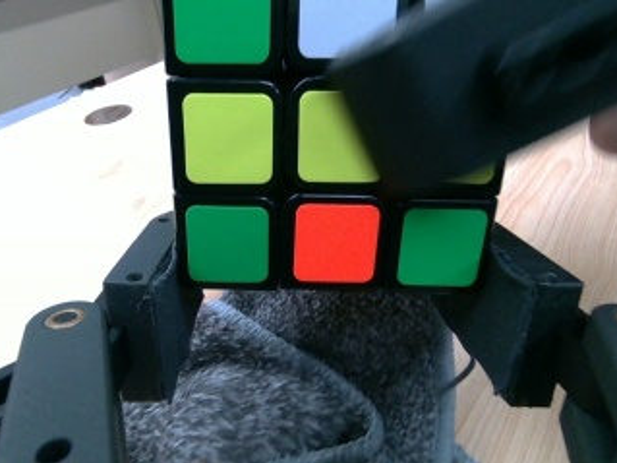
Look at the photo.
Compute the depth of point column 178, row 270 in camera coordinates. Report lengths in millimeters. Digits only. 81
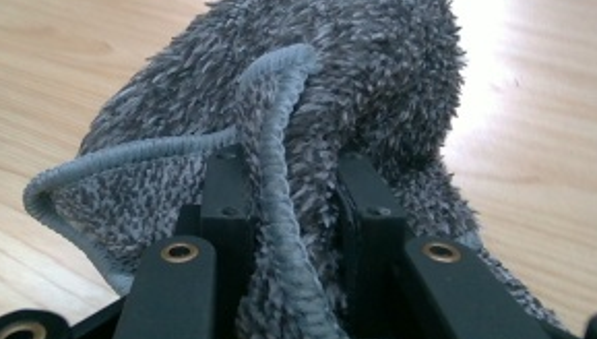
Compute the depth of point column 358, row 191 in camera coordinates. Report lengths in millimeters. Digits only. 83
